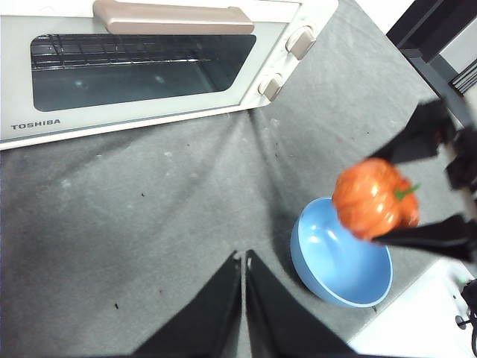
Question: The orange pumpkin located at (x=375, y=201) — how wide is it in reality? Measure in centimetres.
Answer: 7 centimetres.

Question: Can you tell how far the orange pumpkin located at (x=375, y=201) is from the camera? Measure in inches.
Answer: 12 inches.

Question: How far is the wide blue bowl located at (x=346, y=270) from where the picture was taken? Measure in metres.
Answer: 0.45 metres.

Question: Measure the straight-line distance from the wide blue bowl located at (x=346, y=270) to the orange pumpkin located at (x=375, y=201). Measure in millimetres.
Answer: 189 millimetres.

